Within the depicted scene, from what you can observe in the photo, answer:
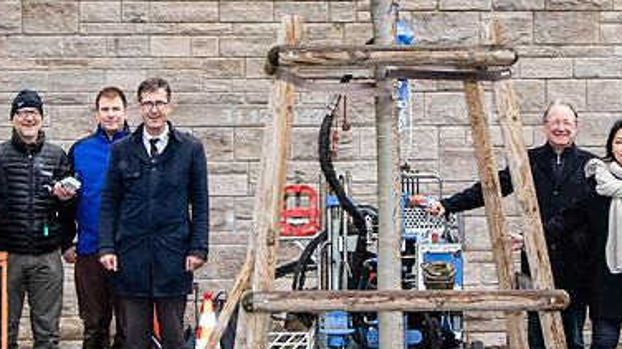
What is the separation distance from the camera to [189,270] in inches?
313

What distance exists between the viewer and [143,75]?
37.5ft

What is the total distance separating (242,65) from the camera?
37.5 ft

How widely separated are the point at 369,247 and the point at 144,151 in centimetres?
144

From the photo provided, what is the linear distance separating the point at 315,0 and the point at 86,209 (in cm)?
367

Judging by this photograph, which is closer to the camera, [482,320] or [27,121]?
[27,121]

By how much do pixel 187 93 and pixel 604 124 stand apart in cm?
344

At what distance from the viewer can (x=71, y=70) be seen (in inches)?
449

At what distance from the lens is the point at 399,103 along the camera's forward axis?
27.5 ft

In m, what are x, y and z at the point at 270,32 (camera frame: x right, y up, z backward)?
(-0.33, 1.16, -11.44)

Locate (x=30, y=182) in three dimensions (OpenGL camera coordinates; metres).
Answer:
(-1.65, -0.05, -8.34)

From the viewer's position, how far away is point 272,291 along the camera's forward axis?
6557 millimetres

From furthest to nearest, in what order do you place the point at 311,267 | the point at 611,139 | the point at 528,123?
the point at 528,123 > the point at 311,267 > the point at 611,139

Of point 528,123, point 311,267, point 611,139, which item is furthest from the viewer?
point 528,123

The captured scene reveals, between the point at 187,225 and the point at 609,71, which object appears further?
the point at 609,71

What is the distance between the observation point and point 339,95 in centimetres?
801

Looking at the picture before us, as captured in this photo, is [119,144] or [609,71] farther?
[609,71]

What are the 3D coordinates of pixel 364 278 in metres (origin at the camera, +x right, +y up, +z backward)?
(0.32, -0.61, -8.20)

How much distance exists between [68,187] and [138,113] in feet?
10.3

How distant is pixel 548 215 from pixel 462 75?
58.4 inches

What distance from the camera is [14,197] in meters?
8.33

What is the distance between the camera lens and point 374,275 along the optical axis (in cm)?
823

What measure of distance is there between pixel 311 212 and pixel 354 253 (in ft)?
4.00
